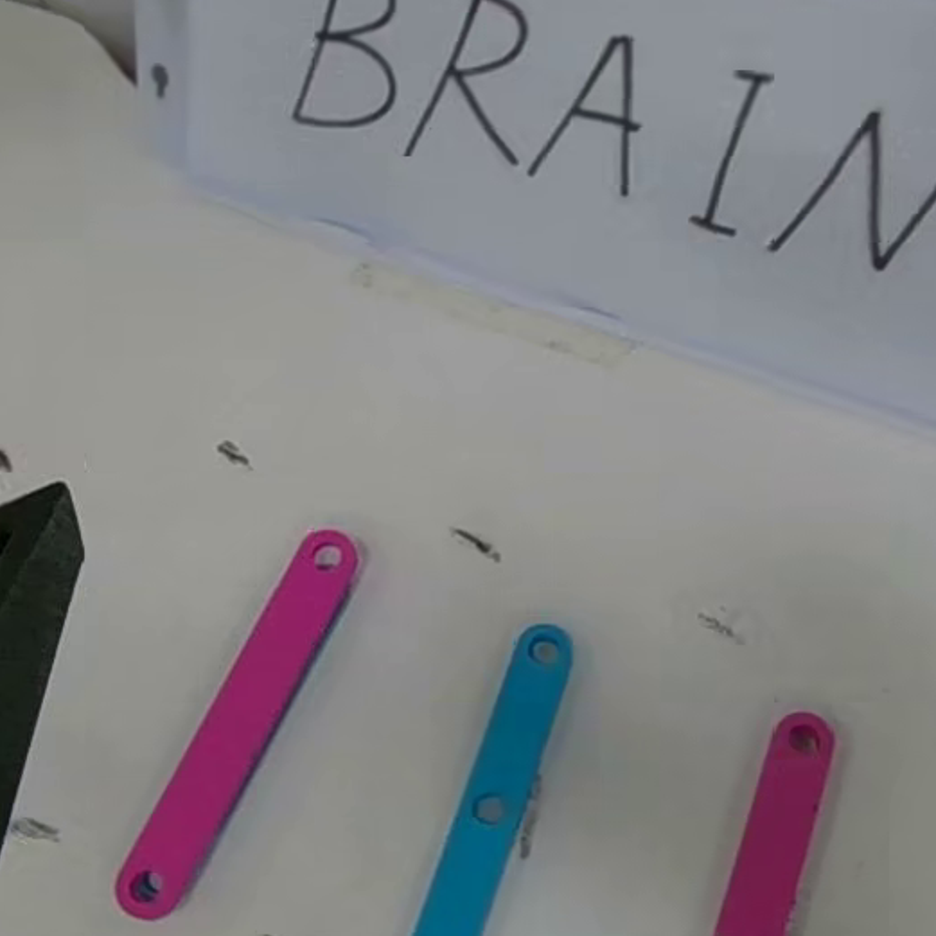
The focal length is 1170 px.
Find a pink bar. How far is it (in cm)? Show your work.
Pixel: (202, 793)
Endpoints: (136, 917), (341, 532)
Span in the image = √((341 − 136)² + (917 − 532)²) = 436 px
Actual span ≈ 13.1 cm
Distance from the camera = focal length × actual span / span in the image = 1170 × 13.1 / 436 = 35.2 cm
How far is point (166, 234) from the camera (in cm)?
43.6
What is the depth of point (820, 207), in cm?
35.1
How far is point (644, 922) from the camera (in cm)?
33.2
